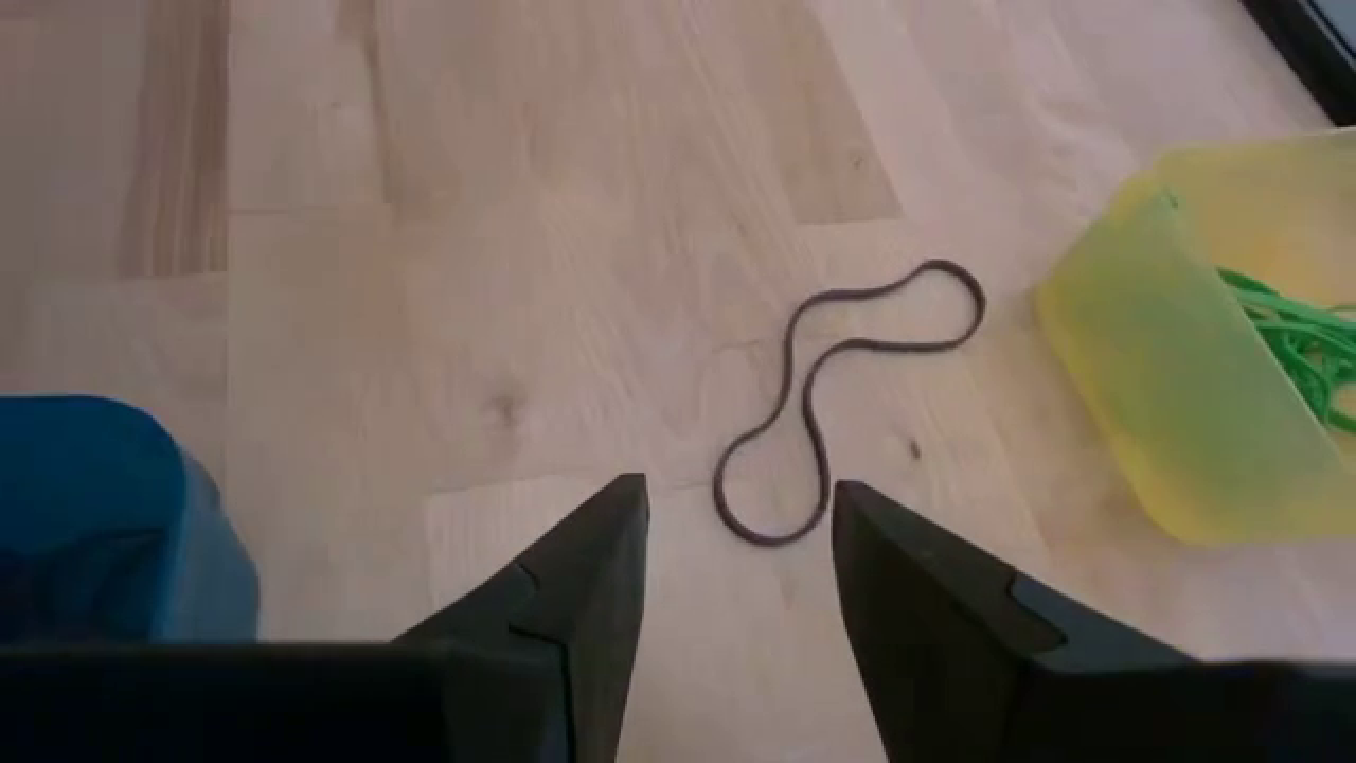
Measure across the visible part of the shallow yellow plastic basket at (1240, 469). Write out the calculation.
Actual span ≈ 12.9 cm
Edge pixels: (1196, 149), (1196, 541)
Span in the image = 541 - 149 = 392 px
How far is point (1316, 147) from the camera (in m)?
0.245
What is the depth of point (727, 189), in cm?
25.6
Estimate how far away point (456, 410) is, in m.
0.197
